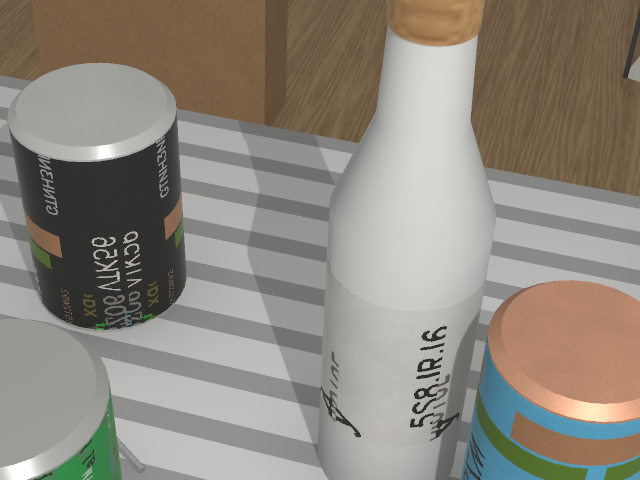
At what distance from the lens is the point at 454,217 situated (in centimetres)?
38.1

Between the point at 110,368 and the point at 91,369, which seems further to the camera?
the point at 110,368

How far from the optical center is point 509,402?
0.38 m

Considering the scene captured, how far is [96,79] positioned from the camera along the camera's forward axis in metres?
0.51

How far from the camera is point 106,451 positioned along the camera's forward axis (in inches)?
14.97

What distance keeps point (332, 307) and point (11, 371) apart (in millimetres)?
118

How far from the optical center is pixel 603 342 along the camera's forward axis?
15.01 inches

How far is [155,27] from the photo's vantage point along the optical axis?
6.423 ft

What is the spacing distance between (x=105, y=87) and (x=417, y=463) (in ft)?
0.71

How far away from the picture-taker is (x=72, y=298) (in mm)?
530

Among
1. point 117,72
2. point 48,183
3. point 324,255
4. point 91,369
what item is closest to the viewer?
point 91,369

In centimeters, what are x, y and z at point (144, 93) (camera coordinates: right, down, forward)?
(-7.9, -6.6, 50.7)

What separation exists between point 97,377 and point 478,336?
0.23 meters

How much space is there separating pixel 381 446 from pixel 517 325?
93mm

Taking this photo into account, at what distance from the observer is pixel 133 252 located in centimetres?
51.5

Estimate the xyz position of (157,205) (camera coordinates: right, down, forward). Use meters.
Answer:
(-0.073, -0.016, 0.509)

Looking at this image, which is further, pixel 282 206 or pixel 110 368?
pixel 282 206

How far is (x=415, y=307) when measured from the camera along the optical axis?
39.8cm

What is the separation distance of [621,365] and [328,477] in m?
0.16

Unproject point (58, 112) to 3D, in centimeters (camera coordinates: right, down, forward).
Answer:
(-11.4, -5.6, 49.3)

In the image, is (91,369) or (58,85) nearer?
(91,369)

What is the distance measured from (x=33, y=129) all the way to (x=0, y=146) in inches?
7.27

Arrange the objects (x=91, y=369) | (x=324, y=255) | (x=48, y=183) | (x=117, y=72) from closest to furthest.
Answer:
(x=91, y=369) → (x=48, y=183) → (x=117, y=72) → (x=324, y=255)
